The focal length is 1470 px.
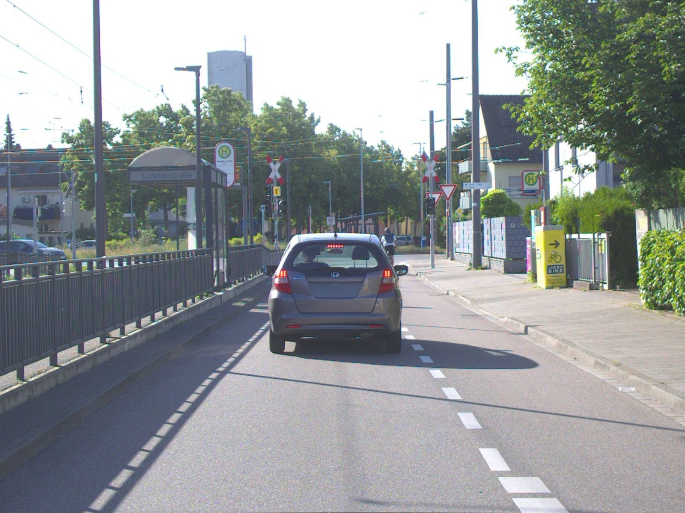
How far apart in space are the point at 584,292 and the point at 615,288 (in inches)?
27.5

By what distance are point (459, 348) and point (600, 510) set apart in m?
11.5

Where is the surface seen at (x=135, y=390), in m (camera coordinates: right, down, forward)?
(-1.93, 1.23, 13.64)

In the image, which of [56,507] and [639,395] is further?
[639,395]

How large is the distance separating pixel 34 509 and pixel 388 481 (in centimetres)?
212

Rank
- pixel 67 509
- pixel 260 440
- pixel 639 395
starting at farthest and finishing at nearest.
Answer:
pixel 639 395
pixel 260 440
pixel 67 509

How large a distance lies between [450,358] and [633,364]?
116 inches

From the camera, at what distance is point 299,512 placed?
26.1 ft

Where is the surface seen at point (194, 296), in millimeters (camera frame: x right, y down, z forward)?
(-2472, 663, 24446)

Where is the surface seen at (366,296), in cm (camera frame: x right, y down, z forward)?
(28, 47, 1750)

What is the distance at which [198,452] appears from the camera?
1012 cm

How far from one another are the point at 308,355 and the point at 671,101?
363 inches

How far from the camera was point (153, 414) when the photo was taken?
12239mm

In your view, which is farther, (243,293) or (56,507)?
(243,293)

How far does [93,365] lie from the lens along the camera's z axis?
565 inches

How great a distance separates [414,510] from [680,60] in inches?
624

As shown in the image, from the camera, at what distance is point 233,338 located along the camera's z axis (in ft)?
69.4

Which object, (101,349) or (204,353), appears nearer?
(101,349)

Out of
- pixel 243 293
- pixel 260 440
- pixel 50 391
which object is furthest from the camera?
pixel 243 293

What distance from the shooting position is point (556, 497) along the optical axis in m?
8.39

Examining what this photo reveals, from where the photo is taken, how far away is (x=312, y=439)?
10.8m

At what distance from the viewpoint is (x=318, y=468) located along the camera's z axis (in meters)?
9.51

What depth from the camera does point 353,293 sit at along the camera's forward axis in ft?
56.8
